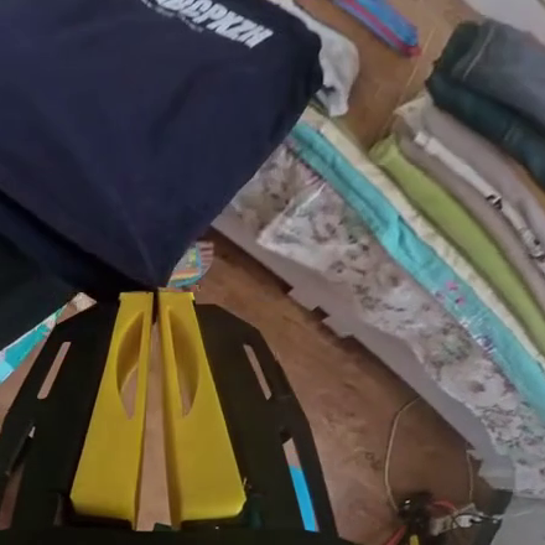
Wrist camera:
more distant of the spot at pixel (x=388, y=46) / the spot at pixel (x=212, y=287): the spot at pixel (x=212, y=287)
estimated depth of the spot at pixel (x=415, y=409): 1162 mm
dist the spot at pixel (x=212, y=287) to the spot at pixel (x=331, y=362): 439 mm
the spot at pixel (x=388, y=46) to the spot at pixel (x=388, y=114) straight line: 312 mm
more distant: the spot at pixel (x=432, y=380) or the spot at pixel (x=388, y=114): the spot at pixel (x=432, y=380)
Euclidean distance the spot at pixel (x=432, y=380) to the spot at pixel (x=369, y=498): 424 mm
